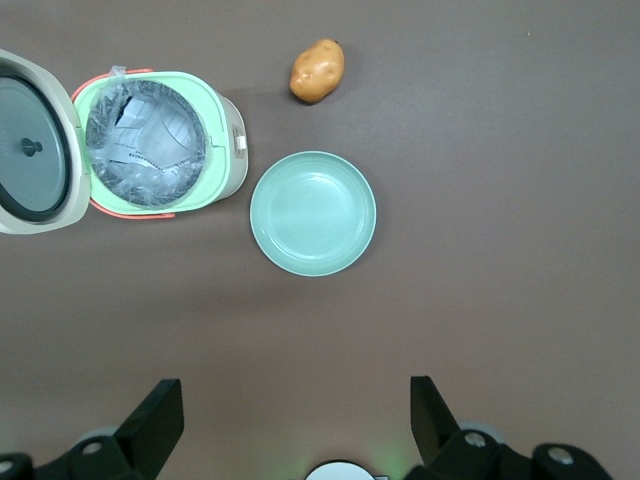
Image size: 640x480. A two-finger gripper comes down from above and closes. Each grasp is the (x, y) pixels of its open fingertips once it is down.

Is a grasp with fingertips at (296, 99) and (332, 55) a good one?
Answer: No

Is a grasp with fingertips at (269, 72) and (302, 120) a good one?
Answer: No

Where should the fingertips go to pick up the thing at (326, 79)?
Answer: [[302, 48], [333, 99]]

